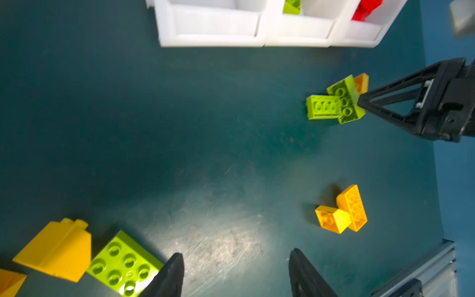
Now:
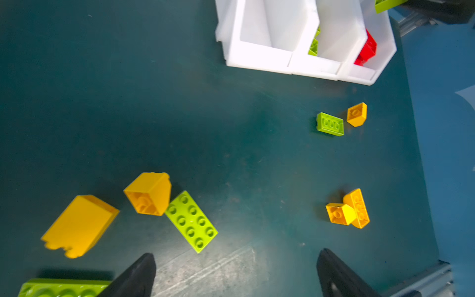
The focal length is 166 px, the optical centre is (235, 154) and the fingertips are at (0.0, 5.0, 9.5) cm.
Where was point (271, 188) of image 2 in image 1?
[244, 202]
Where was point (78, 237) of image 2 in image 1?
out of view
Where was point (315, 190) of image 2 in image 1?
[303, 192]
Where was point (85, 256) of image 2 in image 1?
out of view
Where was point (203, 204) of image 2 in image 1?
[151, 242]
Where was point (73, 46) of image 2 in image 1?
out of view
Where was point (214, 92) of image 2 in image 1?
[151, 88]
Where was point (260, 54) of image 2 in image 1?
[210, 21]
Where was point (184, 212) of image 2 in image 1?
[118, 265]
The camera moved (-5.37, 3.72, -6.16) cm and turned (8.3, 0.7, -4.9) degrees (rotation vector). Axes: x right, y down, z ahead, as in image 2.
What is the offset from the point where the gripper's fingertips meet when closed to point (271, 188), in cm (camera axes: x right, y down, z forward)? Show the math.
In image 1: (244, 202)
Lens distortion: small
Without the rotation = (244, 202) rotated by (-8.3, -0.7, 4.9) degrees = (237, 230)
Shift in y = 230 − 188 = 42 px
Pixels from centre = 230 − 154 = 76 px
Depth = (focal length × move down − pixels from centre × move ahead) ÷ shift = (166 × 3.72 − 76 × (-6.16)) ÷ 42 = (617.52 − (-468.16)) ÷ 42 = 1085.68 ÷ 42 = 25.8 cm
Right of the camera ≈ 5.6 cm
Down from the camera ≈ 5.0 cm
Offset = (right, down, depth) − fingertips = (5.6, 5.0, 25.8) − (0.0, 5.0, 9.5) = (5.6, 0.0, 16.3) cm
Is that point where the fingertips would close? no
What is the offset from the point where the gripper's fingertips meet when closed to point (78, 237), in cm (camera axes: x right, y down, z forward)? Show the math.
In image 1: out of view, so can't triangulate
Estimated depth ≈ 14.0 cm
Right of the camera ≈ -13.3 cm
Down from the camera ≈ 6.5 cm
Offset = (right, down, depth) − fingertips = (-13.3, 6.5, 14.0) − (0.0, 5.0, 9.5) = (-13.3, 1.5, 4.5) cm
Is that point where the fingertips would close? no
